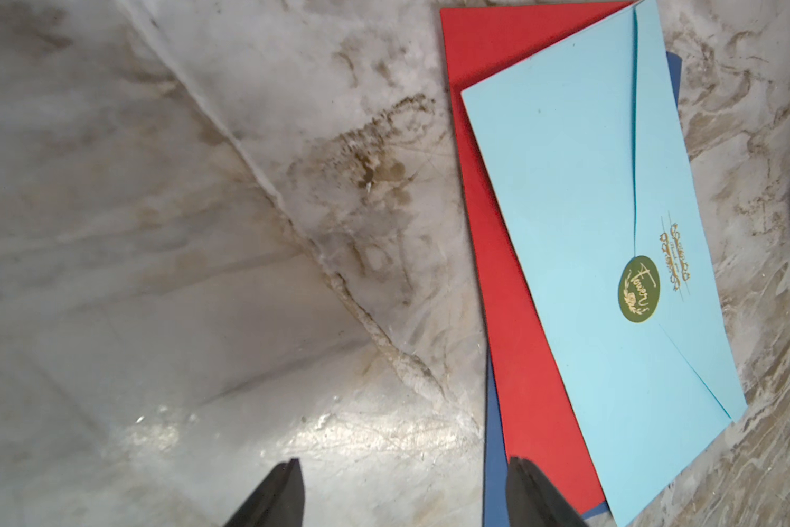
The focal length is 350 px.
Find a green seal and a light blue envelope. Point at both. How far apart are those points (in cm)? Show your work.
Green seal: at (639, 281), depth: about 18.3 cm
Light blue envelope: at (575, 120), depth: about 15.9 cm
Difference across the image: about 8.1 cm
Depth difference = 18.3 - 15.9 = 2.4 cm
Total distance = sqrt(difference across the image^2 + depth difference^2) = sqrt(8.1^2 + 2.4^2) = 8.4 cm
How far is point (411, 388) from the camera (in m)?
0.142
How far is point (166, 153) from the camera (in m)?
0.106
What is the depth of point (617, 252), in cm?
17.5
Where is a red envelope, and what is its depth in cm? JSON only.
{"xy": [491, 36], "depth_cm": 14.0}
